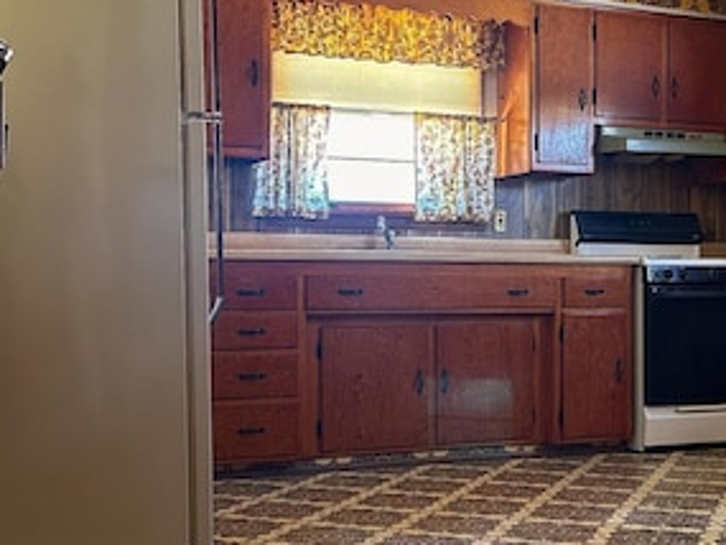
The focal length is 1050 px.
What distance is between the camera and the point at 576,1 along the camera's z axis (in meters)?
5.03

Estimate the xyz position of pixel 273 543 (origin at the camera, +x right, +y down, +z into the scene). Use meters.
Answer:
(-0.26, 0.80, 3.10)

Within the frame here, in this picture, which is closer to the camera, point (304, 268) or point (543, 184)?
point (304, 268)

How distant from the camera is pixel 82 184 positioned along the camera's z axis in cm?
242

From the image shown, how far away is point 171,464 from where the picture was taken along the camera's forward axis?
246cm

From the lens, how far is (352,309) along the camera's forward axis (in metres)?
4.25

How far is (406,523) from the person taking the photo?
334 cm

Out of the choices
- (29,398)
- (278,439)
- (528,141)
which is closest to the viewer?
(29,398)

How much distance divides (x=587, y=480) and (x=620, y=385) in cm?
74

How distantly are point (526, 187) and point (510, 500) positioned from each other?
1951 millimetres

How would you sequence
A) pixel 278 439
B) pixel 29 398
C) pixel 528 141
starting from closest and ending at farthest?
pixel 29 398
pixel 278 439
pixel 528 141

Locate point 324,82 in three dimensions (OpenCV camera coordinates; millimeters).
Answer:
(-170, -871, 4866)

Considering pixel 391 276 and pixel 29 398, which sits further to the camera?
pixel 391 276

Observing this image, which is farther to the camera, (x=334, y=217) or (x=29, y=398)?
(x=334, y=217)

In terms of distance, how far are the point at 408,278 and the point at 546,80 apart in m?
1.31

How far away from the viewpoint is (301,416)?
4.16 m

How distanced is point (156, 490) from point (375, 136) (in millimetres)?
2818

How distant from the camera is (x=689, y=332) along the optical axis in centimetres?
469

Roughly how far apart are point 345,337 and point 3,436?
2.04m

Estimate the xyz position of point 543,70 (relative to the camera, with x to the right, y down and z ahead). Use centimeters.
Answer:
(86, -95, 493)

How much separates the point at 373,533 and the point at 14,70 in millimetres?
1705

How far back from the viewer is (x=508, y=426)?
4495 mm

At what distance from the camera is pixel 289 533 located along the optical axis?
323 centimetres
